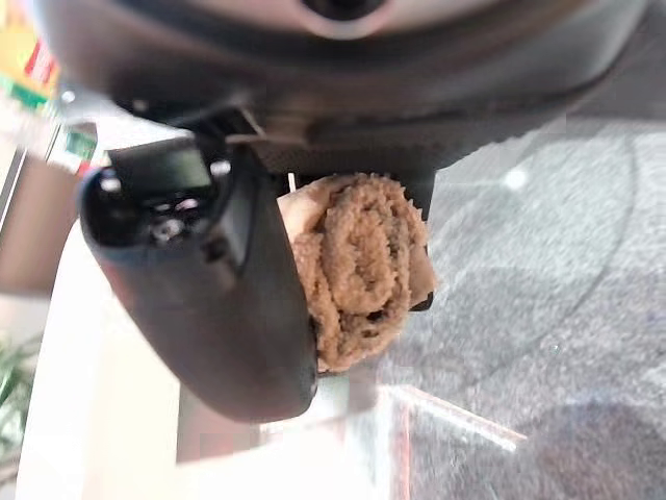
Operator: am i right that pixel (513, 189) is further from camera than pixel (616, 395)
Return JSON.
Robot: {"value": true}
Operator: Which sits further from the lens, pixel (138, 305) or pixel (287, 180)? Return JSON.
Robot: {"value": "pixel (287, 180)"}
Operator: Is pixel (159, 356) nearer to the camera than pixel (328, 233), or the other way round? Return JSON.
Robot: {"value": "pixel (159, 356)"}
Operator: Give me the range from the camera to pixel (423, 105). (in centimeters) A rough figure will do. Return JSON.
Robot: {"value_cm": 5}
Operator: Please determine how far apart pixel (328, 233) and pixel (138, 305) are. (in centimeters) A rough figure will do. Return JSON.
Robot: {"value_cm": 5}
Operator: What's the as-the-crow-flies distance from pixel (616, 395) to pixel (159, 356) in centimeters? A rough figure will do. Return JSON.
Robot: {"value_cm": 48}
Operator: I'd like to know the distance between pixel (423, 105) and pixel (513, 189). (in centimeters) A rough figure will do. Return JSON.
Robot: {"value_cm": 52}
